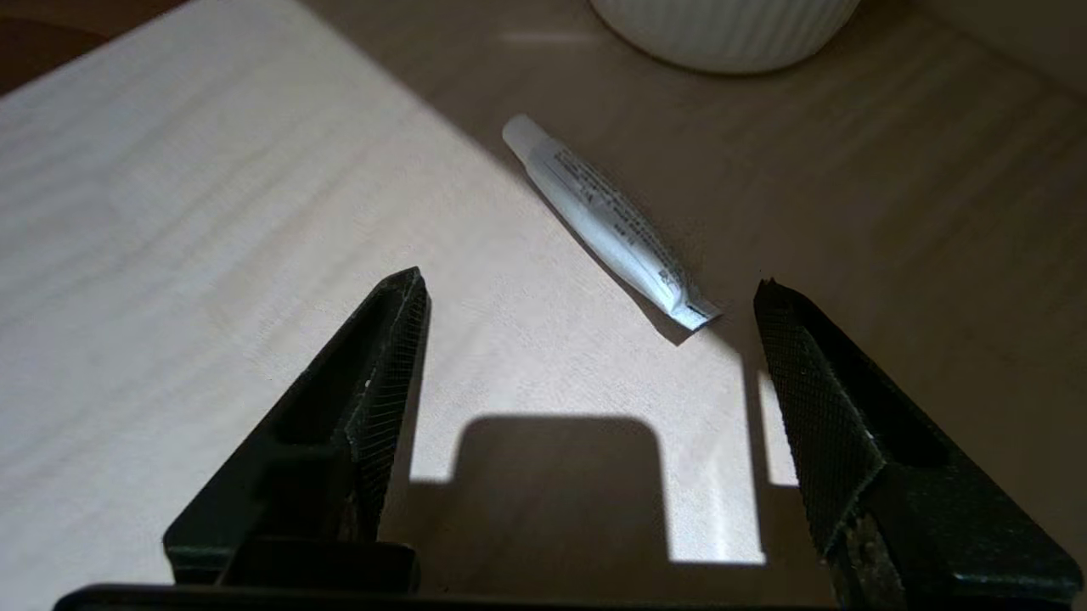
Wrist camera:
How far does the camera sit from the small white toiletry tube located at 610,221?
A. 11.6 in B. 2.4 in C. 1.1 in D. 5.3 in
D
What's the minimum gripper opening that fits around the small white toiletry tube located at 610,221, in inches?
0.6 in
